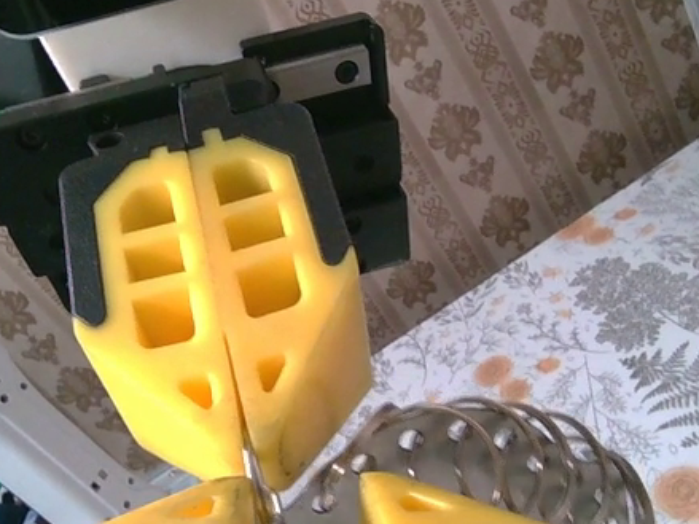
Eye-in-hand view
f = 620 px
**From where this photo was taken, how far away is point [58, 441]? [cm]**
Its depth is about 43.7 cm.

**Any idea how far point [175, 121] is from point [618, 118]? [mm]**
My estimate is 768 mm.

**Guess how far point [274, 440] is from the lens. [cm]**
About 9.5 cm.

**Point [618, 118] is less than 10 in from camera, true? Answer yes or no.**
No

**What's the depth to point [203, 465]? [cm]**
10.2 cm.

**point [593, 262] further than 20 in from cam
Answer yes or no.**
Yes

